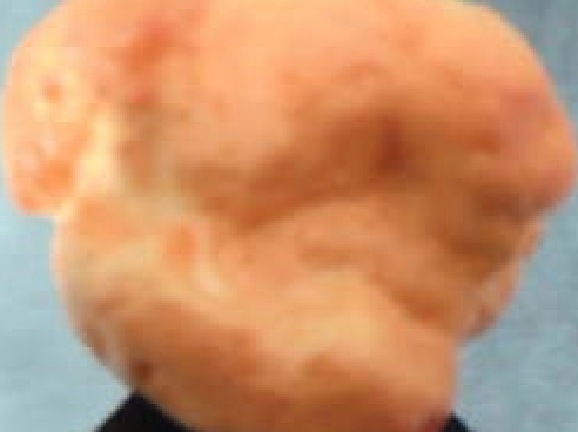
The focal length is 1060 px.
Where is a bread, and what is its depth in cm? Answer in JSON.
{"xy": [292, 210], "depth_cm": 8.8}
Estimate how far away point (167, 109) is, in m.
0.089
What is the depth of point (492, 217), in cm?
9.0
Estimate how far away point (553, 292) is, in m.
0.150
